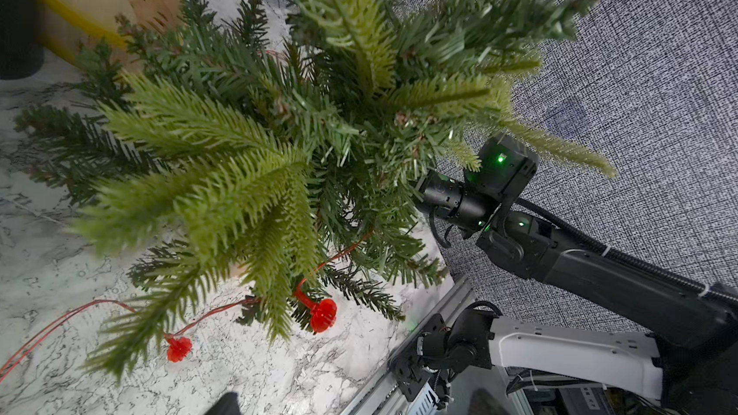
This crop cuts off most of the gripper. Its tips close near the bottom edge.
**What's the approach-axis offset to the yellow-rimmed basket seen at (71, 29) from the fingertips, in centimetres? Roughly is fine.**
Looking down the gripper's axis, the fingertips are behind the yellow-rimmed basket seen at (71, 29) by 29 cm.

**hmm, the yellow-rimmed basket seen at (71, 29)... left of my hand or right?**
Aligning the TCP with the yellow-rimmed basket seen at (71, 29) requires a shift to the left.

